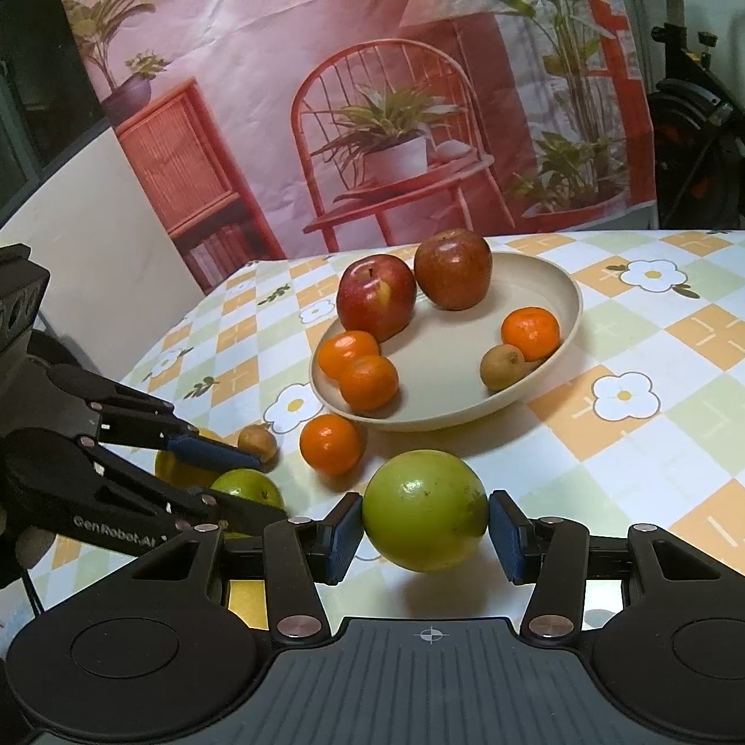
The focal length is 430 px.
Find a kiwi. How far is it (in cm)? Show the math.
Pixel: (502, 367)
Edges: (481, 380), (521, 353)
Size in pixels = sqrt((521 - 481)^2 + (380 - 353)^2) = 48 px
True size: about 2.8 cm
Distance = focal length * true size / size in pixels = 430 * 2.8 / 48 = 25.1 cm
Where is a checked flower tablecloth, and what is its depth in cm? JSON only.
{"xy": [704, 373], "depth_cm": 21.4}
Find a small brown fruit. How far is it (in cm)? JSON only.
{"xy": [257, 442], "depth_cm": 26.8}
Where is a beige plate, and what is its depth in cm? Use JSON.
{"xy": [555, 281], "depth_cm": 29.5}
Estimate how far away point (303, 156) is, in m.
0.769
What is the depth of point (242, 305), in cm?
53.3
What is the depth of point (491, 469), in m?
0.221
